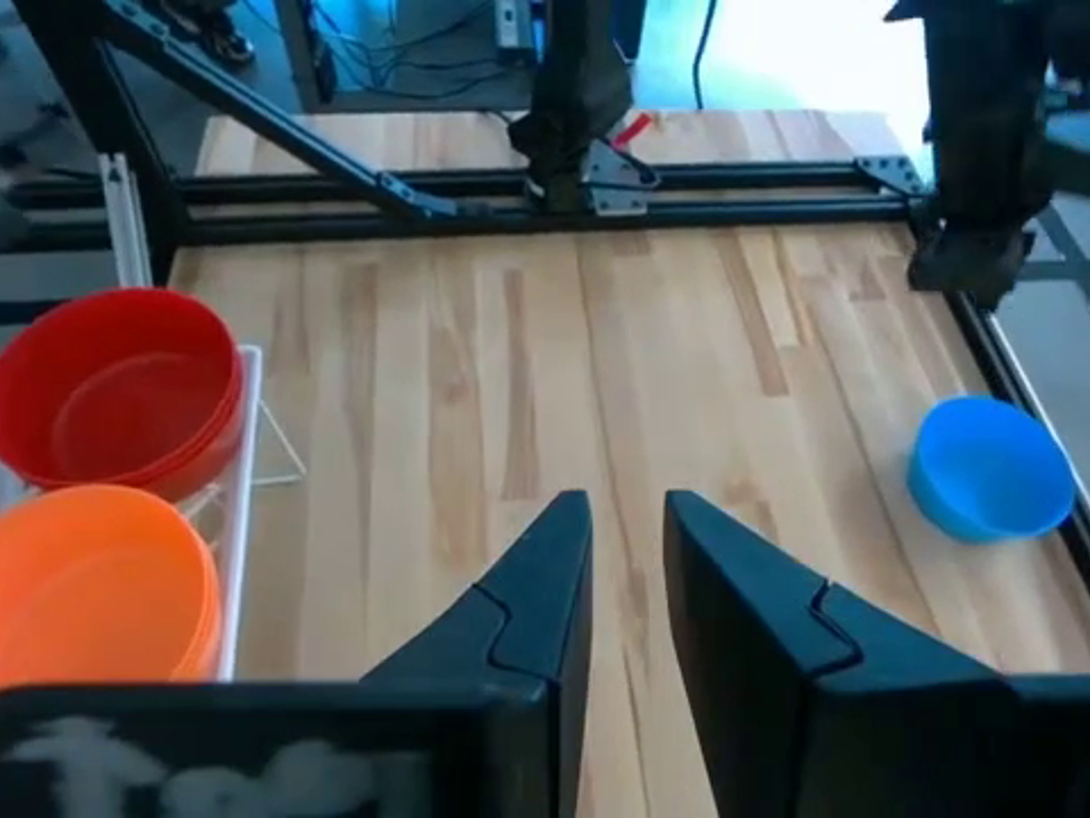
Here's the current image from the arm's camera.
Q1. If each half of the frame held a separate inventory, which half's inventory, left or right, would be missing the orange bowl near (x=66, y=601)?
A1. right

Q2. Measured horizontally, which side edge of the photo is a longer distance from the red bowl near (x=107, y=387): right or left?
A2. right

